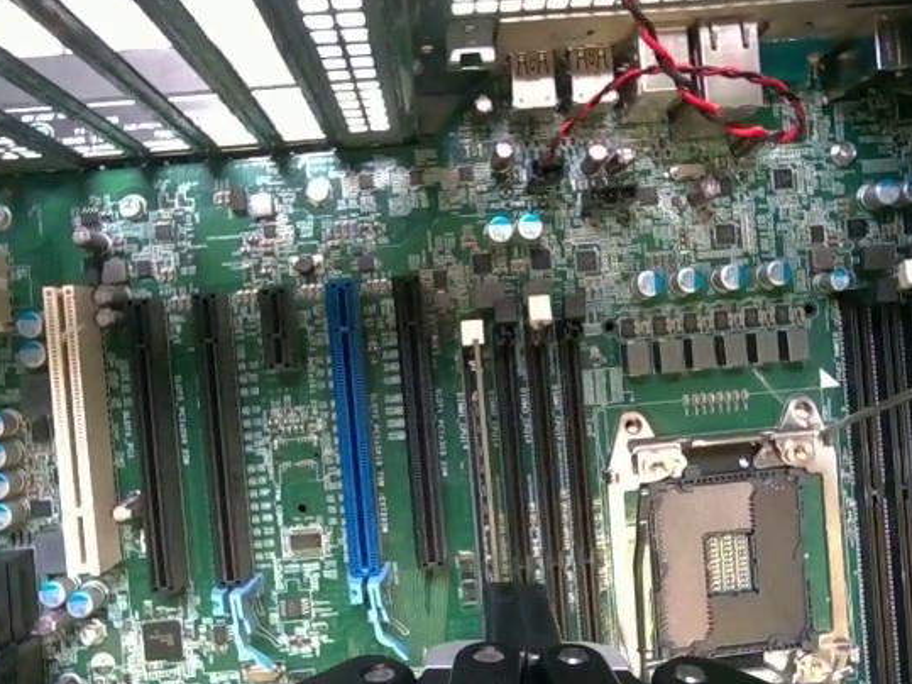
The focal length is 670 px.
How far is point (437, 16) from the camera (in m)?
0.17
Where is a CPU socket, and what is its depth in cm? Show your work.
Location: (735, 557)
Edge pixels: (610, 543), (843, 527)
Size in pixels = √((843 − 610)² + (543 − 527)²) = 234 px
Physical size ≈ 7.8 cm
Depth = focal length × physical size / size in pixels = 670 × 7.8 / 234 = 22.3 cm
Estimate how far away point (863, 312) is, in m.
0.21
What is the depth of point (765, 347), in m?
0.21
